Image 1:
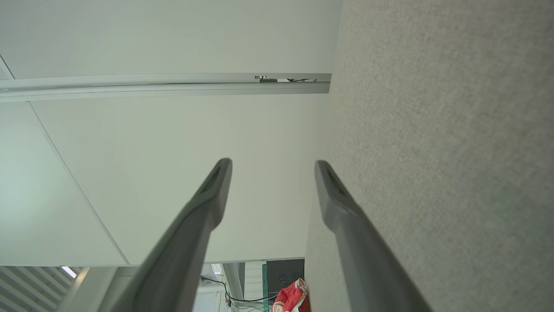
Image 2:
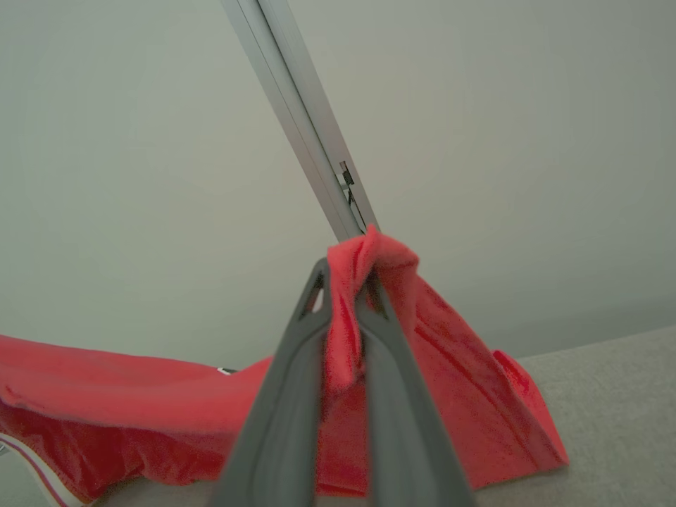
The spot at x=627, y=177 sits 39.1 cm from the camera.
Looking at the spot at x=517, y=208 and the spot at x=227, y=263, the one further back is the spot at x=227, y=263.
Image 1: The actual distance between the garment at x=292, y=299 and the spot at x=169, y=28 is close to 80.0 cm.
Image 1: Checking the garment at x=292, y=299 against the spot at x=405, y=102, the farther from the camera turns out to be the garment at x=292, y=299.
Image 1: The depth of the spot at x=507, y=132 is 9.9 cm.
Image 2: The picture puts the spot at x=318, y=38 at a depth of 37.6 cm.
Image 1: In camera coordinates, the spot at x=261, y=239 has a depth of 111.6 cm.
